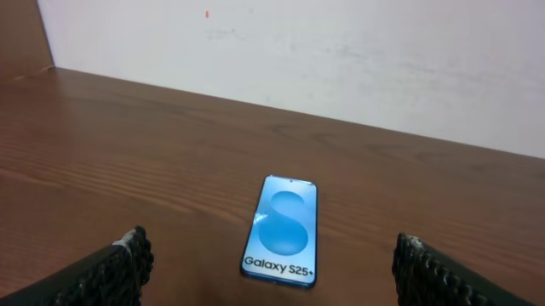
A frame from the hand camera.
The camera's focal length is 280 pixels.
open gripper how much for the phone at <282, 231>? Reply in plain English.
The breadth of the phone at <282, 231> is about 72 millimeters.
